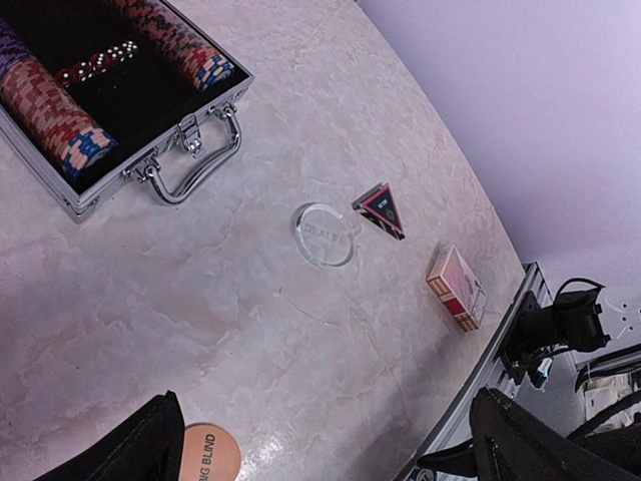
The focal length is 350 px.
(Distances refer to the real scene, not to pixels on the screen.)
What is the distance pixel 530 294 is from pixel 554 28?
19.34 inches

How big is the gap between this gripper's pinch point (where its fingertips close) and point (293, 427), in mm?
167

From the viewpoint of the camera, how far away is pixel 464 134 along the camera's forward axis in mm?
669

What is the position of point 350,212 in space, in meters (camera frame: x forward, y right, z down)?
(0.358, 0.029, -0.028)

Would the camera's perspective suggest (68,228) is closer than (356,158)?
Yes

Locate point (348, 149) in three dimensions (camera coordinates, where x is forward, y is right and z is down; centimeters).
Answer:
(39.7, 3.0, -10.5)

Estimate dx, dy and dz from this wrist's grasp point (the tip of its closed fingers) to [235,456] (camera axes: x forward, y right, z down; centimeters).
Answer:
(10.8, -5.9, 9.3)

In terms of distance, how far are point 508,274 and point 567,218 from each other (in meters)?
0.195

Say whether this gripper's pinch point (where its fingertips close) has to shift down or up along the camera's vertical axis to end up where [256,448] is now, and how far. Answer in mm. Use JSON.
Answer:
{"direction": "down", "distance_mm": 92}

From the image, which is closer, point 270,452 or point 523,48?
point 270,452

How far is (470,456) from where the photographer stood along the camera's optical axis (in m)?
0.230

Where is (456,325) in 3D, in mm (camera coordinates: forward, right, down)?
(397, 161, 101)

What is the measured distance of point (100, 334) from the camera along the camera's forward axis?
0.184 meters

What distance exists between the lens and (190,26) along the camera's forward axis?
273mm

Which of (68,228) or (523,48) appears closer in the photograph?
(68,228)

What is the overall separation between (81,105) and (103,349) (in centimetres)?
17.5

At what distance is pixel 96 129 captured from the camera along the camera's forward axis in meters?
0.185

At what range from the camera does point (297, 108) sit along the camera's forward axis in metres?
0.376

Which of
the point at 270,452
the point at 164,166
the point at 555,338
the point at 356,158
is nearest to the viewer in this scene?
the point at 270,452

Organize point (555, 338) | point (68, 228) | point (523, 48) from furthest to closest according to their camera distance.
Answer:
point (523, 48)
point (555, 338)
point (68, 228)

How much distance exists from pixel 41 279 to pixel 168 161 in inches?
5.23

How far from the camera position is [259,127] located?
330 millimetres

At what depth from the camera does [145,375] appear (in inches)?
7.56

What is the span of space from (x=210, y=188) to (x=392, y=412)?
0.250 metres

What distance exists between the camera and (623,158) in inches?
18.13

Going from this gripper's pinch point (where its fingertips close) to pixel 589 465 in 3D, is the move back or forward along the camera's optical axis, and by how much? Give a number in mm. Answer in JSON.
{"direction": "back", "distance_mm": 48}

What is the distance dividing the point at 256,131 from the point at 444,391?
0.330m
